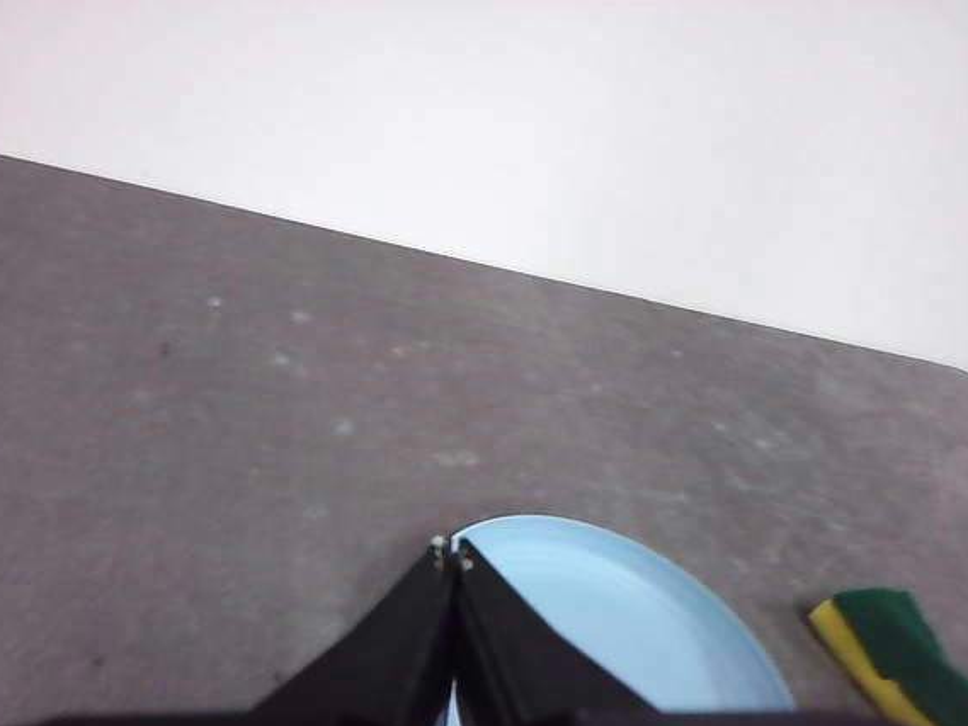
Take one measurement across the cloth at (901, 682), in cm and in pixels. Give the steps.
Real span ≈ 4.9 cm
Endpoints: (874, 704), (942, 650)
Span in pixels = √((942 − 874)² + (704 − 650)²) = 87 px
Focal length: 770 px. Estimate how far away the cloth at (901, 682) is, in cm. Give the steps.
Distance from the camera = focal length × real span / span in pixels = 770 × 4.9 / 87 = 43.4 cm
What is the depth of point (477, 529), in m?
0.42
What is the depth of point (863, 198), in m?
0.88
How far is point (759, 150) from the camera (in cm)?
81.7
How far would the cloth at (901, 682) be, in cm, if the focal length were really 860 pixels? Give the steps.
Distance from the camera = focal length × real span / span in pixels = 860 × 4.9 / 87 = 48.4 cm
